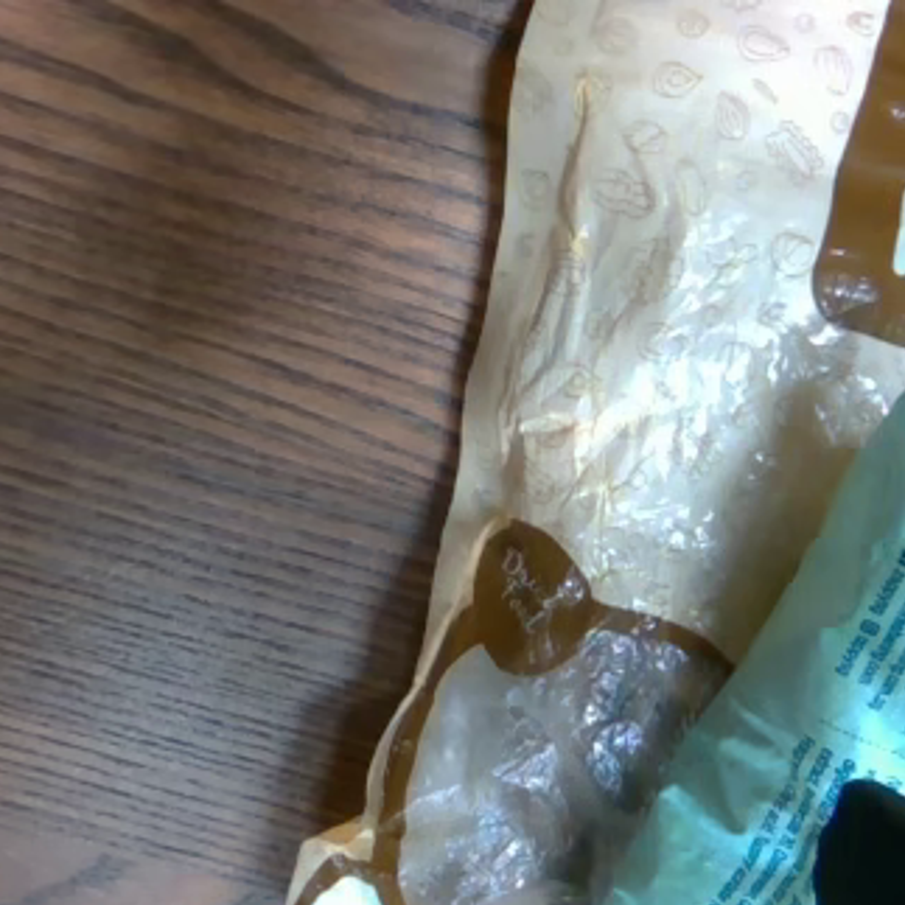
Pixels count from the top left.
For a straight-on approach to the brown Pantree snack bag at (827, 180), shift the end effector 6.1 centimeters to the right and 5.9 centimeters up.
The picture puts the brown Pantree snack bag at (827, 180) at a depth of 11.4 centimeters.
